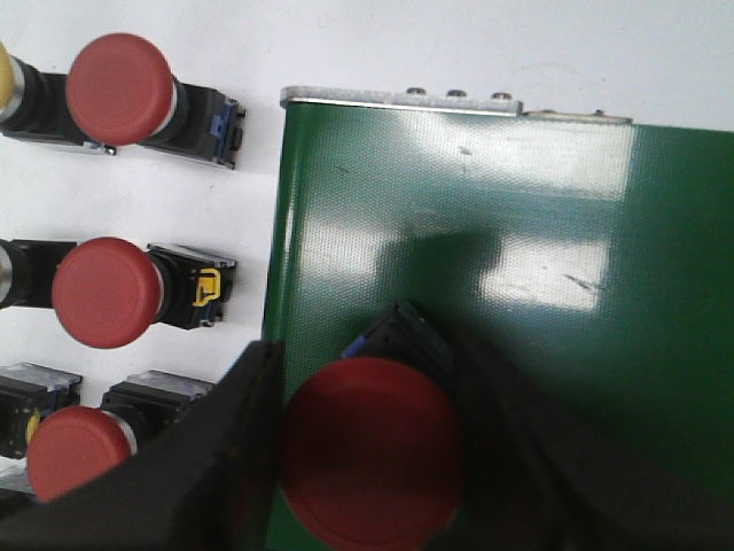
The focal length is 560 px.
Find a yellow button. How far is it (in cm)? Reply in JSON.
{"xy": [6, 69], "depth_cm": 20.1}
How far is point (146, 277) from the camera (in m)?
0.191
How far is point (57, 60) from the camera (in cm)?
27.8
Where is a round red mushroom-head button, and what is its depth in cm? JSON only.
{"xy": [106, 293], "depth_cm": 19.1}
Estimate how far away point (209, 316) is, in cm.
24.5
